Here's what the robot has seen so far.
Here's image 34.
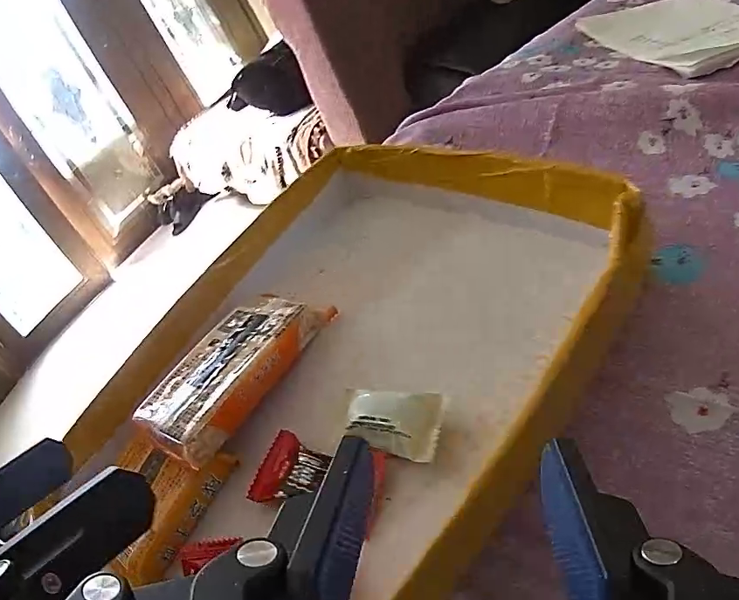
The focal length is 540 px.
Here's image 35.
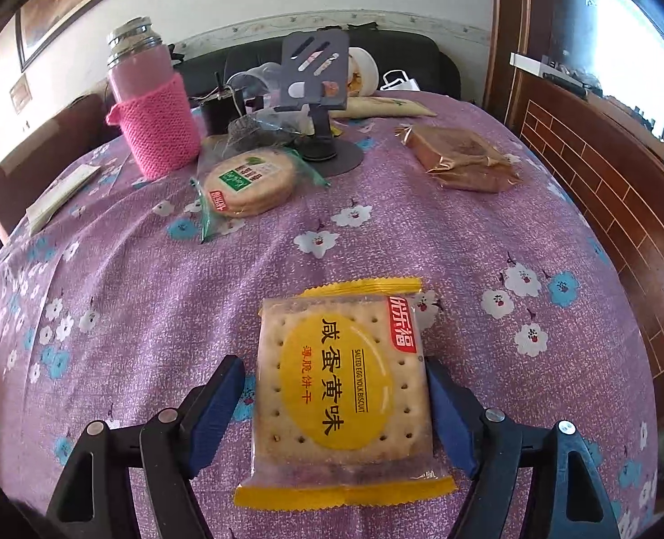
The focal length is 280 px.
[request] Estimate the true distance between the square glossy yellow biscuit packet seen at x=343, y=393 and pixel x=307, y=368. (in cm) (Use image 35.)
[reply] Around 1.6 cm.
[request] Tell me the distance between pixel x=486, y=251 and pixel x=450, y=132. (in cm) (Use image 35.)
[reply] Around 13.7 cm.
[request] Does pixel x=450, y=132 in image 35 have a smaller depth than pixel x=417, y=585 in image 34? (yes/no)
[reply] No.
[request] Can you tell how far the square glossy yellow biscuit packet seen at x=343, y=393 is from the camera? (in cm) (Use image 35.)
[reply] Around 9.1 cm.
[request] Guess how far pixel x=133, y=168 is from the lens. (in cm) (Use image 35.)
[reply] Around 29.1 cm.
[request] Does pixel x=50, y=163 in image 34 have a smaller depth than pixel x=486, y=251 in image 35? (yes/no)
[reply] No.
